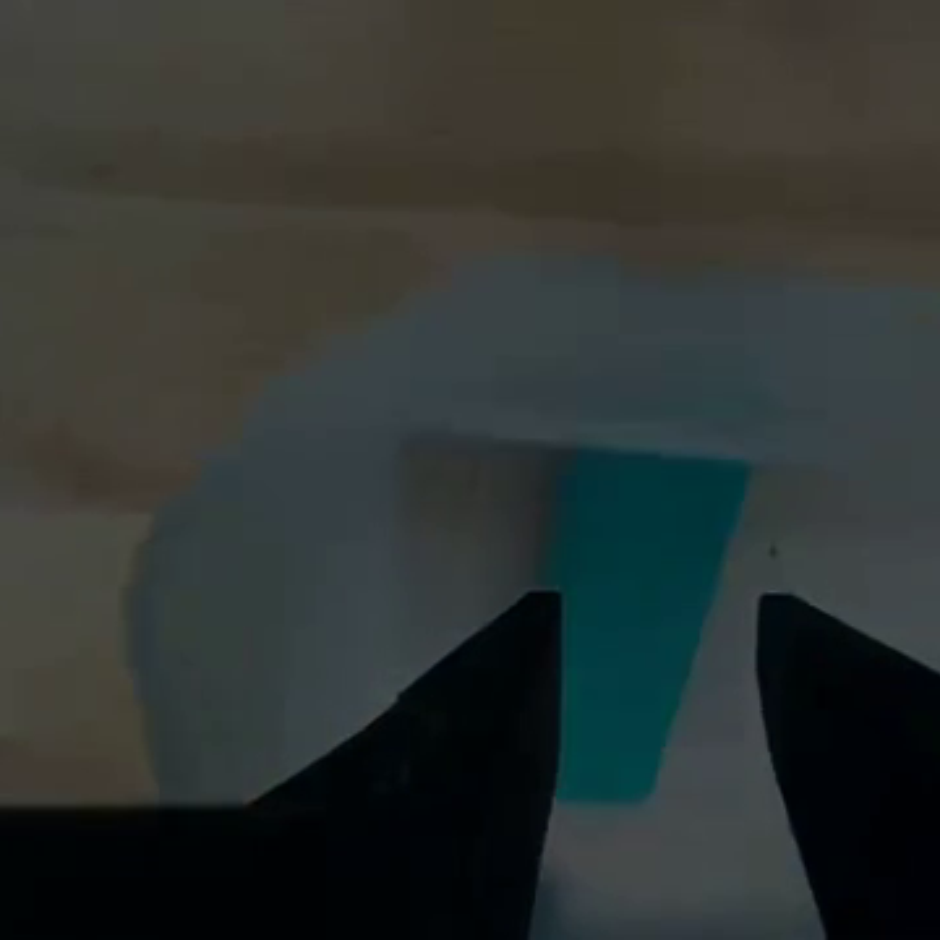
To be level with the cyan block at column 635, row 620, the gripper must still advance 25 mm.
